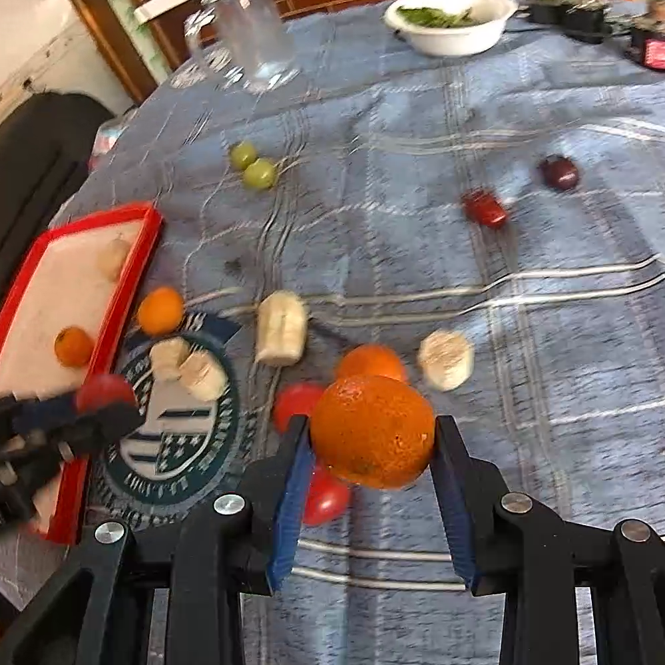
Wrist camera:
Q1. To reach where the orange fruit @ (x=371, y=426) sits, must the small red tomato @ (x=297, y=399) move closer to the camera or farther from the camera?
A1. closer

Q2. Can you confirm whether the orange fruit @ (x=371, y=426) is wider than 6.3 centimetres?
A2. No

